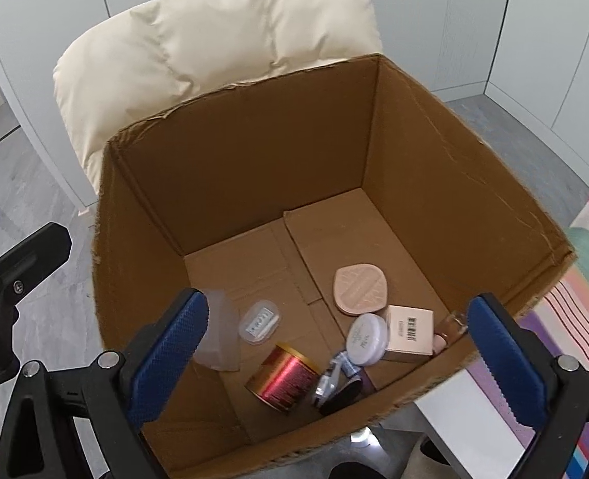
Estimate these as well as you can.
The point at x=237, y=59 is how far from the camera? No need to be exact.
408 millimetres
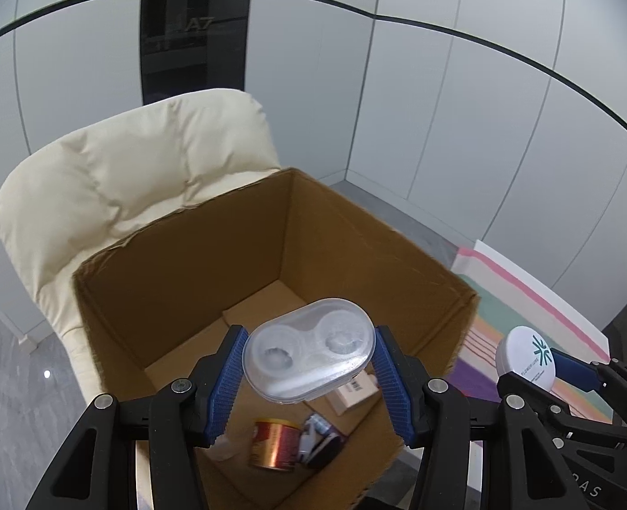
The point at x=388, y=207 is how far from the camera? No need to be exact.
1511 millimetres
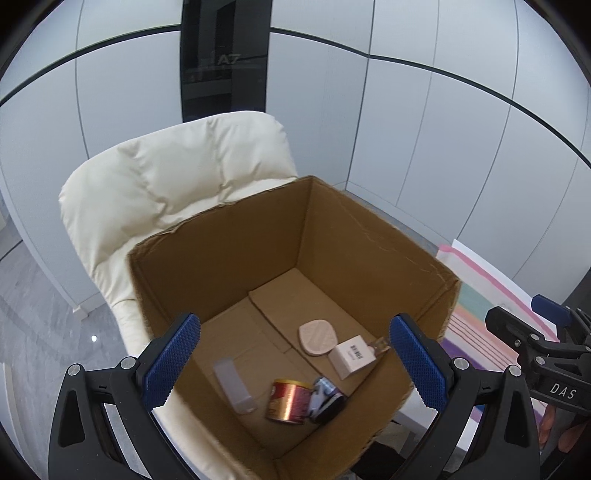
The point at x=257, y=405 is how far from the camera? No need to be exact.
279 millimetres
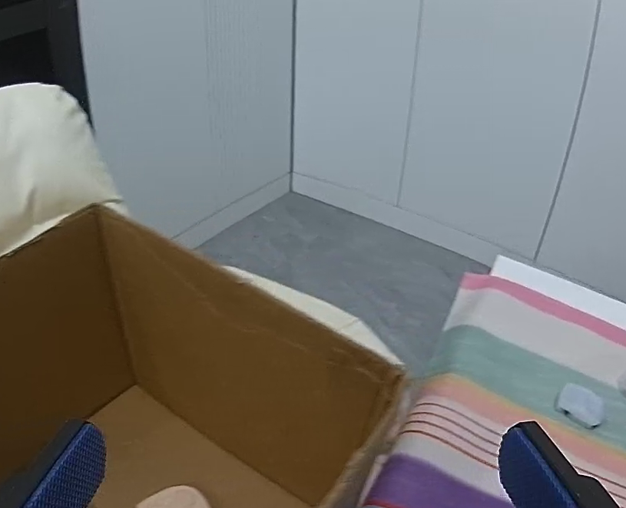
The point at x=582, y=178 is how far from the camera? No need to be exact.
1089 millimetres
